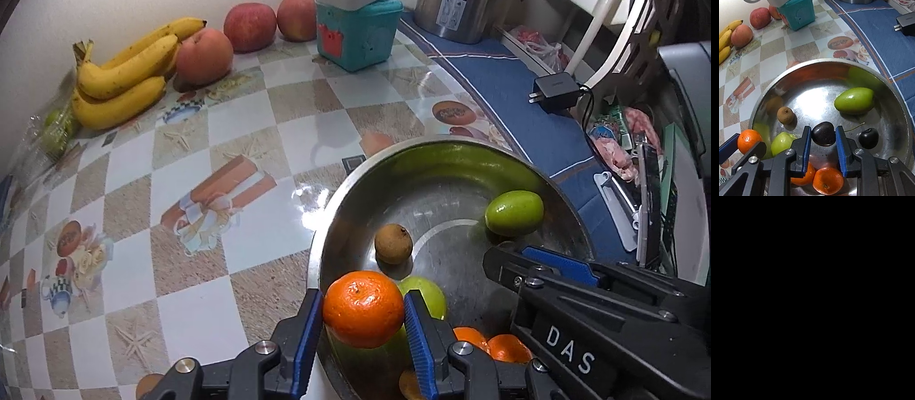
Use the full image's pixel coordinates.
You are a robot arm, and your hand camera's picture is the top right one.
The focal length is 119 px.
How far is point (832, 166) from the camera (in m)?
0.152
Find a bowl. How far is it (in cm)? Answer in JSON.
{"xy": [894, 93], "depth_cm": 13.9}
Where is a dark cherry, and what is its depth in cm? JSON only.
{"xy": [823, 133], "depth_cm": 11.8}
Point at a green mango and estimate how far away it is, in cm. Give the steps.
Position in the image: (854, 100)
Opposite edges: (833, 101), (874, 101)
Size in the image = 874 - 833 = 41 px
Physical size: about 5.4 cm
Depth = focal length * physical size / size in the image = 119 * 5.4 / 41 = 15.7 cm
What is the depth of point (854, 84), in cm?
18.0
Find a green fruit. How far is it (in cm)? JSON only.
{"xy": [782, 143], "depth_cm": 14.0}
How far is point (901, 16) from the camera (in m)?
0.188
